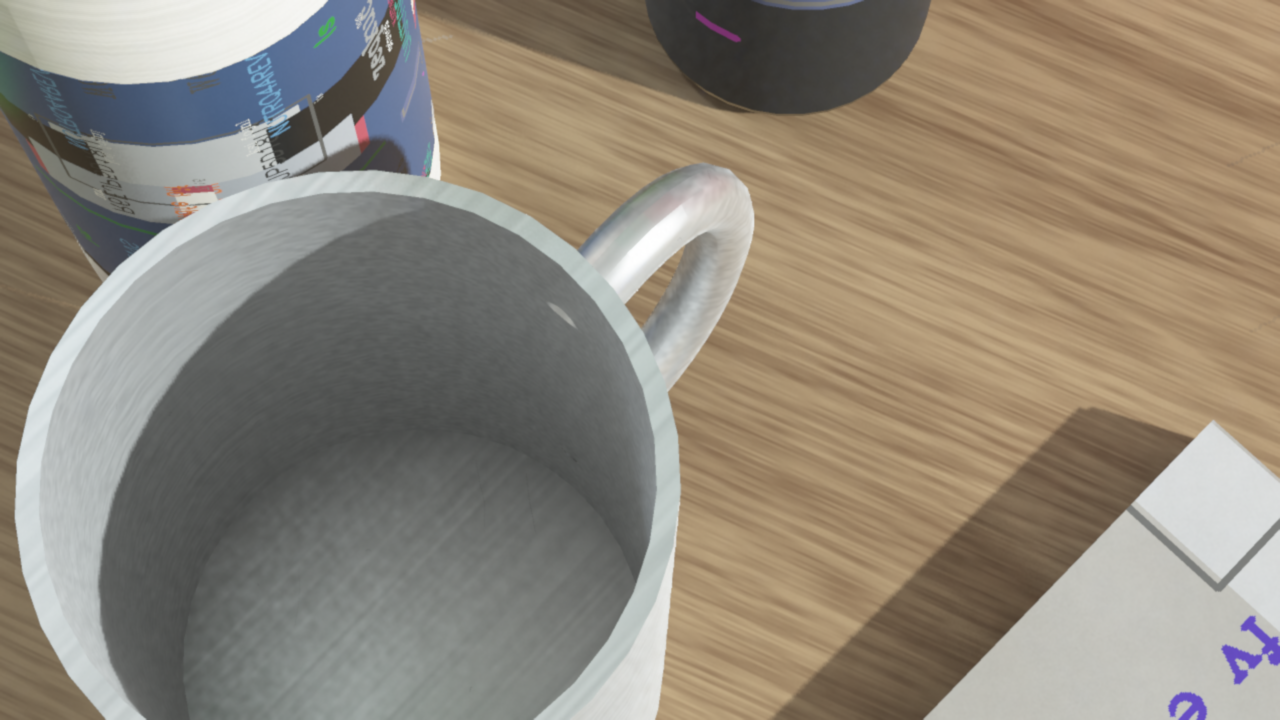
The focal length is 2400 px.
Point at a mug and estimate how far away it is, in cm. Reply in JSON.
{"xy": [374, 455], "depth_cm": 41.6}
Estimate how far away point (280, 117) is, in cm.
34.5
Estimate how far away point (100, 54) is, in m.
0.315
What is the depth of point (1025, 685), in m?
0.395
